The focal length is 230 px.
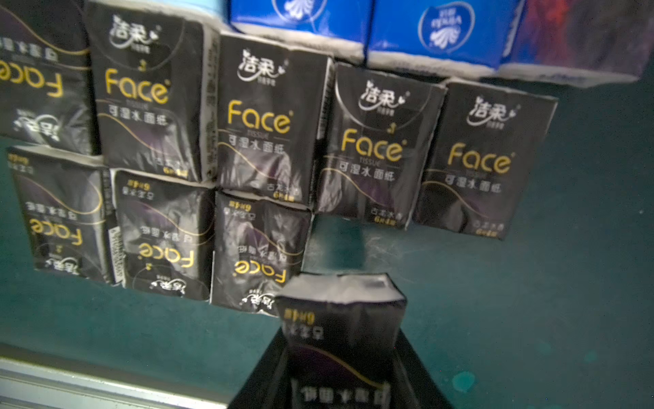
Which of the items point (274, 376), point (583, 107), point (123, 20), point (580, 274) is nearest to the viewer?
point (274, 376)

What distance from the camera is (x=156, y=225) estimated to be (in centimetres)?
11.3

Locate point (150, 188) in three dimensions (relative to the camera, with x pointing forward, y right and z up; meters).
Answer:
(0.109, -0.085, 0.006)

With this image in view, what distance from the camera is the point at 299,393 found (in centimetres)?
7.1

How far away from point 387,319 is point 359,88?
0.081 m

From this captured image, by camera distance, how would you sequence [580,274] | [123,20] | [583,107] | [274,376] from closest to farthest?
[274,376] → [123,20] → [583,107] → [580,274]

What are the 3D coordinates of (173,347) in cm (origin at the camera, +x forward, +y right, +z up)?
(16.5, -11.3, -9.8)

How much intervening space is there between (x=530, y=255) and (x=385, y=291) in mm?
123

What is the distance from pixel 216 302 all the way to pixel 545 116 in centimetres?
17.9

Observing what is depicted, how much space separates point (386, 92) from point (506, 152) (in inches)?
2.33

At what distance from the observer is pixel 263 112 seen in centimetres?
9.8

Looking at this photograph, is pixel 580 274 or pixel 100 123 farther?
pixel 580 274

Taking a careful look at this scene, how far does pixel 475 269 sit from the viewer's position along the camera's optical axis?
14.2cm

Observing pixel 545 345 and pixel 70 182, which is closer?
pixel 70 182

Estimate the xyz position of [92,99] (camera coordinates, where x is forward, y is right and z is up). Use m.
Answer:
(0.099, -0.103, 0.041)

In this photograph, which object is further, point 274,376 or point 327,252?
point 327,252

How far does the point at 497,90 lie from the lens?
96 millimetres

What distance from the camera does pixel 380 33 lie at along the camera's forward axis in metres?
0.086

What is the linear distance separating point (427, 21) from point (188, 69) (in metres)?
0.095

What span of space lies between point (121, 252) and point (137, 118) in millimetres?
67

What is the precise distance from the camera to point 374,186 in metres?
0.106

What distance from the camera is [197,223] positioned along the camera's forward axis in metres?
0.114

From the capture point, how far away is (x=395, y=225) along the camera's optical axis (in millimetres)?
111
